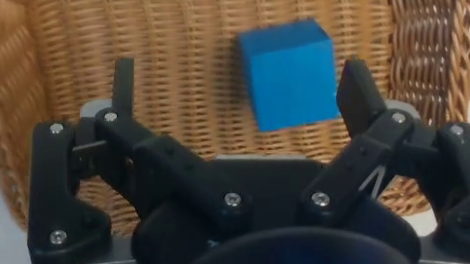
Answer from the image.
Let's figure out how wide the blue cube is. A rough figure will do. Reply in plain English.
5 centimetres
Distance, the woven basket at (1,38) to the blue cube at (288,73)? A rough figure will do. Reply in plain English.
Just about 17 centimetres.
